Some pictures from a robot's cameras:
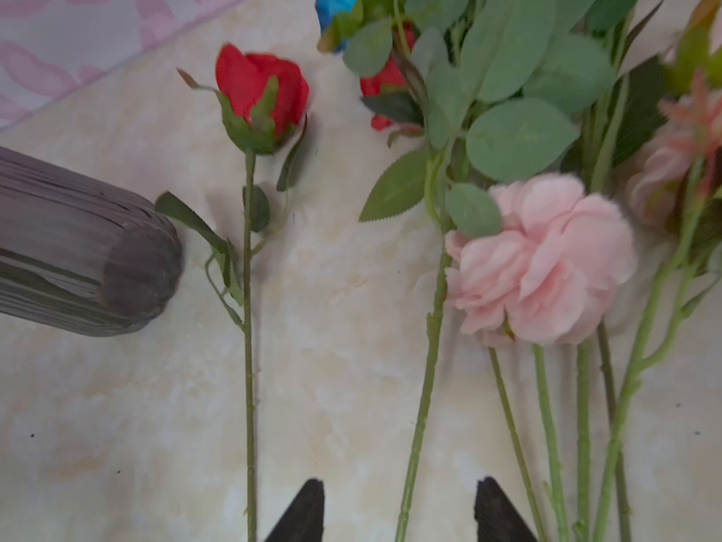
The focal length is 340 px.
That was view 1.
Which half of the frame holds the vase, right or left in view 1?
left

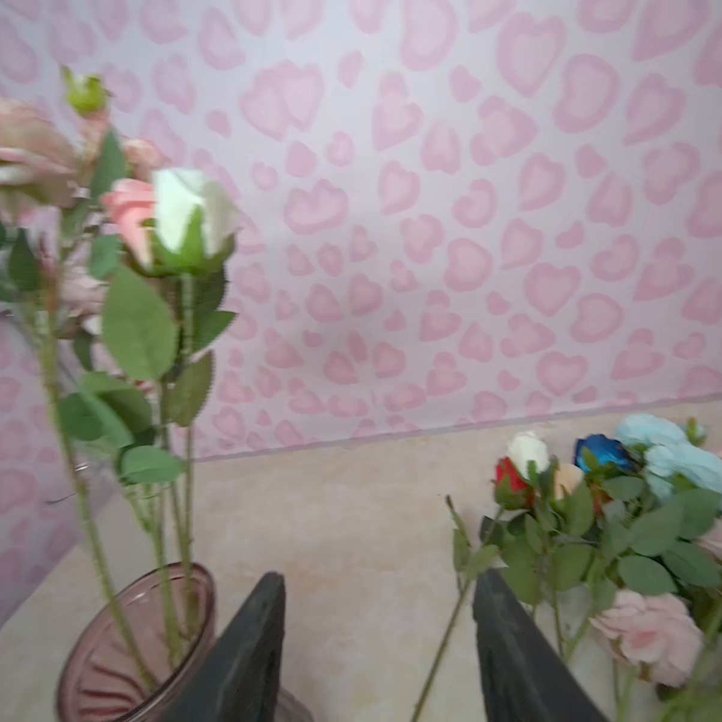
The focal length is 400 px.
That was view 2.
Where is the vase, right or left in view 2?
left

